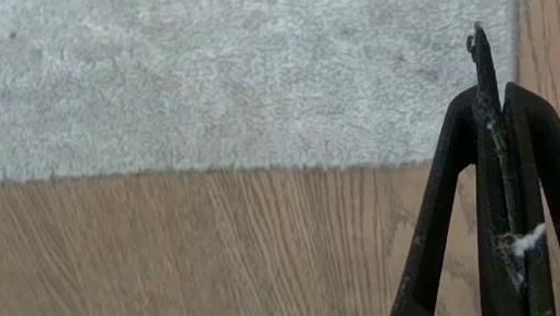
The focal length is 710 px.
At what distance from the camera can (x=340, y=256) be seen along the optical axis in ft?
1.79

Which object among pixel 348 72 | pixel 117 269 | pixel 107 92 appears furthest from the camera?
pixel 117 269

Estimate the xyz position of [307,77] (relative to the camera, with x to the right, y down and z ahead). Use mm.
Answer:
(19, -52, 469)

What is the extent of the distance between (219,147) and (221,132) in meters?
0.01

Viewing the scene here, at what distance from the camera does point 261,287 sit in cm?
57.5

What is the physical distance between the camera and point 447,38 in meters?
0.43

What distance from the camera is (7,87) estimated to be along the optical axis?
0.54 meters

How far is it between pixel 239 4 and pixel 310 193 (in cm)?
14.7

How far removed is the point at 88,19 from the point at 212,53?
8.4 centimetres

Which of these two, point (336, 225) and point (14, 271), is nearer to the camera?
point (336, 225)

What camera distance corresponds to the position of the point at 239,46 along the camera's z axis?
0.48 metres

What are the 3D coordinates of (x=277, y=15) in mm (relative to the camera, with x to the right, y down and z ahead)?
(0, -91, 461)

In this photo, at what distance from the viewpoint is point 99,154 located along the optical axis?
54.4cm

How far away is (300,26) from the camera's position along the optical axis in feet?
1.50

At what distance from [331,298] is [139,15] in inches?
10.05

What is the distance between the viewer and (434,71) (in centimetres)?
44.4

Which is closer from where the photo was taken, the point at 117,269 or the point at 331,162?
the point at 331,162

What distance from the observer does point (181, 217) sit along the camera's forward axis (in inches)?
22.16

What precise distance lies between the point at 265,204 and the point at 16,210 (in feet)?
0.65

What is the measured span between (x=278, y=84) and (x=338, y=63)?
44 mm

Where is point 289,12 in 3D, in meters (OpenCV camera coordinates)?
(0.008, -0.093, 0.457)

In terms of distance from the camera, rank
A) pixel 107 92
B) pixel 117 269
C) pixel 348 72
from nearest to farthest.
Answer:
pixel 348 72, pixel 107 92, pixel 117 269
